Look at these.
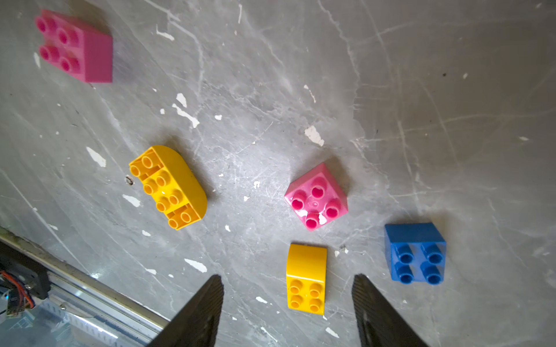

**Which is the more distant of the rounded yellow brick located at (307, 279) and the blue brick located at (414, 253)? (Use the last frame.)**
The rounded yellow brick

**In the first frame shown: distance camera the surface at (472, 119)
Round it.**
Approximately 12 centimeters

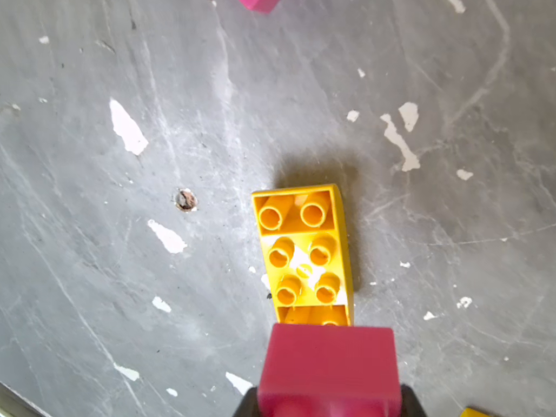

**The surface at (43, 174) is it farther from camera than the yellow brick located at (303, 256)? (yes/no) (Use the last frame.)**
Yes

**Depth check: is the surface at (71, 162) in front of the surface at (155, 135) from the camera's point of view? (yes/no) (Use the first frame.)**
No

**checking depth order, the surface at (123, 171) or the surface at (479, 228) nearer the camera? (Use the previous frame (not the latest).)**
The surface at (479, 228)

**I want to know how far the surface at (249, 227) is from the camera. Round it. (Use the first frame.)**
Approximately 18 centimeters

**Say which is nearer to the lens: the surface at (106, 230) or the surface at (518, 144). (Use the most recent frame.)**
The surface at (518, 144)

